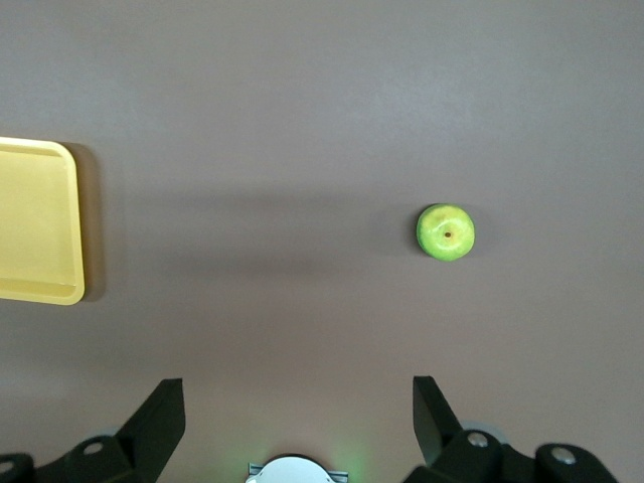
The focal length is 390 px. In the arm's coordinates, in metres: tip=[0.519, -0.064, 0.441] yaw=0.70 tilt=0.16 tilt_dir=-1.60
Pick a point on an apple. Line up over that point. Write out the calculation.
Apple: at (446, 230)
Spot straight below the gripper: (344, 214)
Gap right in the image ≈ 0.141 m
Gap up in the image ≈ -0.013 m
Image right, in the arm's axes = (cos(yaw), sin(yaw)) = (cos(0.70), sin(0.70)) = (0.765, 0.644)
Image up, in the arm's axes = (-sin(yaw), cos(yaw)) = (-0.644, 0.765)
Move = gap right × image right + gap up × image up = 0.141 × (0.765, 0.644) + (-0.013) × (-0.644, 0.765) = (0.116, 0.081) m
New position = tip + move = (0.519, -0.064) + (0.116, 0.081) = (0.635, 0.017) m
Distance to move = √(0.116² + 0.081²) = 0.141 m
Lined up before the move (within 0.02 m)? 0.141 ≥ 0.02, so no
